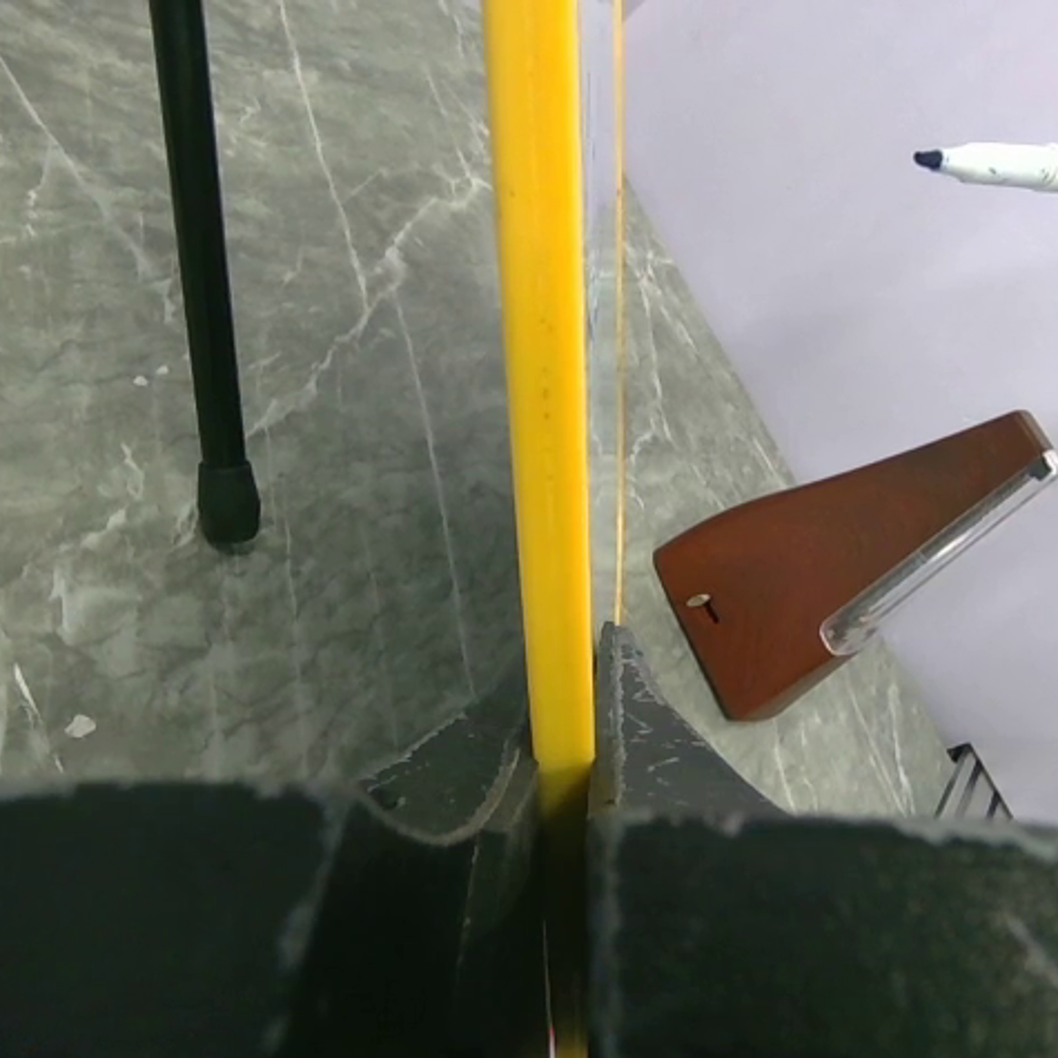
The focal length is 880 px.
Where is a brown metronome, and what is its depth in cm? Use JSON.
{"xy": [782, 584], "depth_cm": 44.5}
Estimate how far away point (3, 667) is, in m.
0.22
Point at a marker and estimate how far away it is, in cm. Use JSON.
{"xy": [1050, 168], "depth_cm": 18.8}
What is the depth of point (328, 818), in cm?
3.5
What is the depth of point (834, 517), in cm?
43.4
